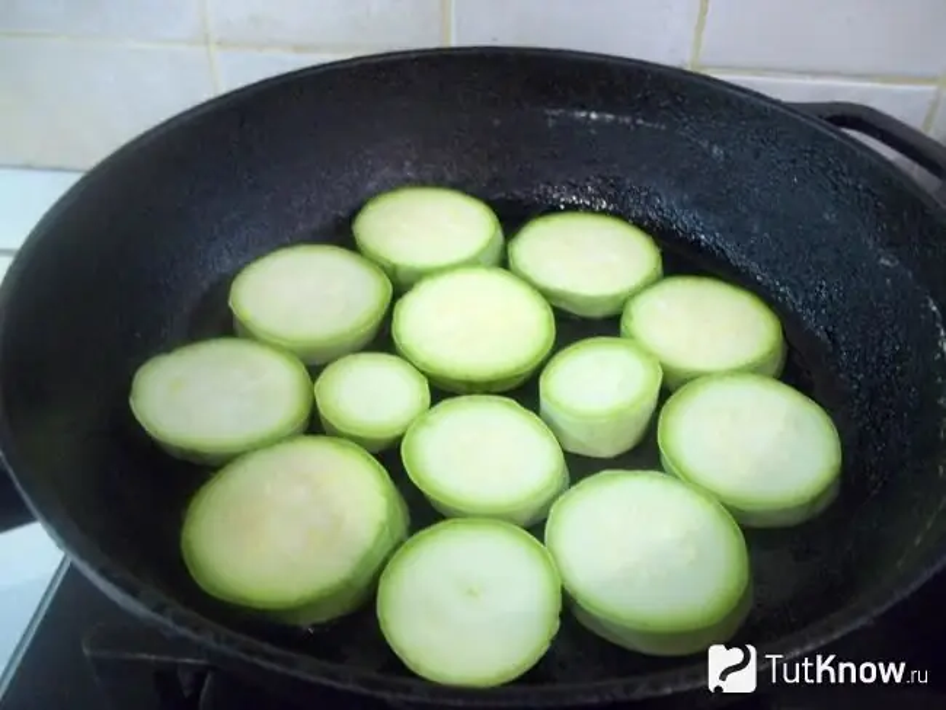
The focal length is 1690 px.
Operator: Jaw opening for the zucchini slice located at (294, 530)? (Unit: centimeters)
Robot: 6.7 centimeters
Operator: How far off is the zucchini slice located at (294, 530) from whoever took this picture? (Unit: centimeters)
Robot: 50.2 centimeters
